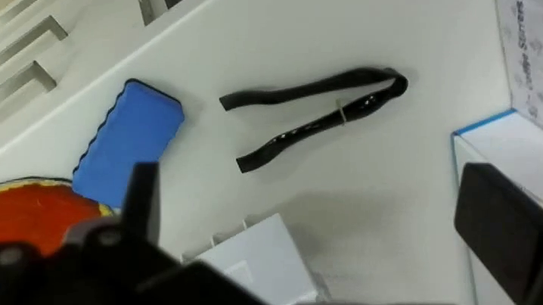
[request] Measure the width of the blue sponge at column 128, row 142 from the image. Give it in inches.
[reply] 2.1 inches.
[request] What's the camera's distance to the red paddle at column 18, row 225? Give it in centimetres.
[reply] 48.1 centimetres.
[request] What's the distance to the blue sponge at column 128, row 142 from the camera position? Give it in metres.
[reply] 0.446 metres.
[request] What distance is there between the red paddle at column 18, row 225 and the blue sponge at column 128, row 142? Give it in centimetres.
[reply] 12.9 centimetres.
